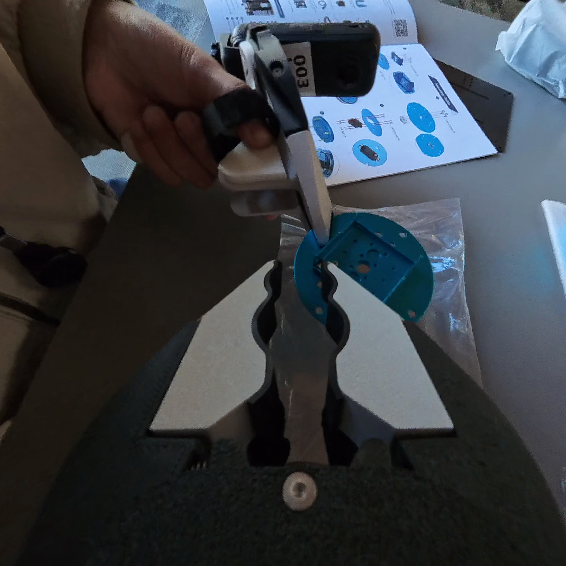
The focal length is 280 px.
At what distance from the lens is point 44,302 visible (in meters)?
0.220

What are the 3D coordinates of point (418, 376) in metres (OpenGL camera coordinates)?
(0.036, -0.025, -0.072)

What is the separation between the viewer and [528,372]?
231mm

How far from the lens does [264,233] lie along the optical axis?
26.5 cm

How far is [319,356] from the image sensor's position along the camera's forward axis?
0.223m

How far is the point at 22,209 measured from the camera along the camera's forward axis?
20.5cm

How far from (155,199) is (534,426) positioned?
1.237 ft

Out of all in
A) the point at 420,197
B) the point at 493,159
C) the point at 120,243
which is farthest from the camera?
the point at 493,159

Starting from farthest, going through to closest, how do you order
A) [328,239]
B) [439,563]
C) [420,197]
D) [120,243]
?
[420,197] > [120,243] > [328,239] > [439,563]

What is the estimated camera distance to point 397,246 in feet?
0.542

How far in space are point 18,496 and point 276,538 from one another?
221 millimetres

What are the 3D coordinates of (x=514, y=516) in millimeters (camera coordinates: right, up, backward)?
(40, -41, -45)

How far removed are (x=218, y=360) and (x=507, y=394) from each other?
26.1cm

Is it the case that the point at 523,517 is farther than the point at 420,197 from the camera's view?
No

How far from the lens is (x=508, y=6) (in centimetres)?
210.8

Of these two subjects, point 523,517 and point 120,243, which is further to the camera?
point 120,243

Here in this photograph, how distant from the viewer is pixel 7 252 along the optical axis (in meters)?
0.195

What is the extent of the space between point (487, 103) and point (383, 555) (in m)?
0.516

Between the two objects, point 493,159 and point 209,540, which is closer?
point 209,540

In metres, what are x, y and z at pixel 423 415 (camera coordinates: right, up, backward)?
(0.033, -0.031, -0.062)

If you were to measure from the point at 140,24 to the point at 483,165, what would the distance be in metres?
0.358

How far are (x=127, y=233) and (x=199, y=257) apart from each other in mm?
63

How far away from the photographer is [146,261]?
244mm
